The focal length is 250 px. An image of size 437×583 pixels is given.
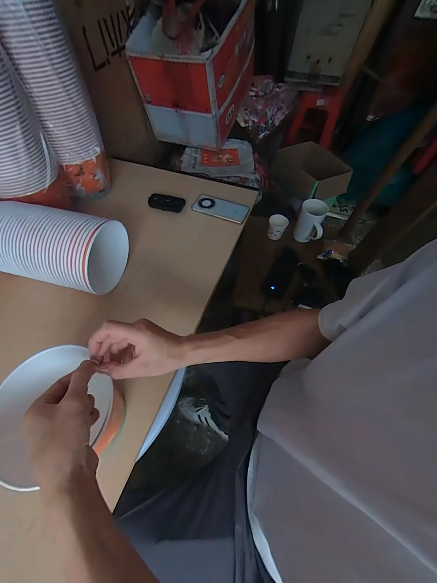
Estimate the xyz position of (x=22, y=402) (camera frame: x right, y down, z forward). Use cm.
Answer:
(-26.9, 14.9, 32.7)

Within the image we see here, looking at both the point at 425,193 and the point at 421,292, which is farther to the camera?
the point at 425,193

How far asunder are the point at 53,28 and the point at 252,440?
0.908 metres

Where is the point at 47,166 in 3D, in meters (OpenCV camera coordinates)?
(-0.415, -0.301, 0.543)

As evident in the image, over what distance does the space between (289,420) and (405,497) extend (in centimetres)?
18.3

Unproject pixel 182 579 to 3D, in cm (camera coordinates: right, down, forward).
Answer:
(-6.3, 46.4, 43.1)

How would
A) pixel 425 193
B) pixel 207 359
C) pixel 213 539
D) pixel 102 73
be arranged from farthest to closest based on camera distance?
pixel 425 193, pixel 102 73, pixel 213 539, pixel 207 359

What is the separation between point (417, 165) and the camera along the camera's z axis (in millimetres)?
1367

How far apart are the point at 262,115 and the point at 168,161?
23.19 inches

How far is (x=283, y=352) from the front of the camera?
416 mm

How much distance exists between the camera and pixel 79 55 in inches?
29.14

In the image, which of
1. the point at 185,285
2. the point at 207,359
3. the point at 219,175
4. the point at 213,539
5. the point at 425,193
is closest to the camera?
the point at 207,359

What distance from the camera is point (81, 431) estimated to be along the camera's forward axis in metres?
0.253

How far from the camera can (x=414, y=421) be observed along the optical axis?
0.654 ft

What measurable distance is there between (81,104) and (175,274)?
48.3 cm

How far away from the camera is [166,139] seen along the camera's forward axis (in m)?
1.193

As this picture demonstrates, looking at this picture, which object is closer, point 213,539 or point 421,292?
point 421,292

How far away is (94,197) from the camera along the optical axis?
0.722 metres

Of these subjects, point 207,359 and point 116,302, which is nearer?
point 207,359

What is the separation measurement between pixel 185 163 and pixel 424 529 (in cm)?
129.0

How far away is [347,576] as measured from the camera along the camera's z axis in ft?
0.694

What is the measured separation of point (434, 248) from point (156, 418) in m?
0.454

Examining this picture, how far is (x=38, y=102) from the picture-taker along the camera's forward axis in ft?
1.622
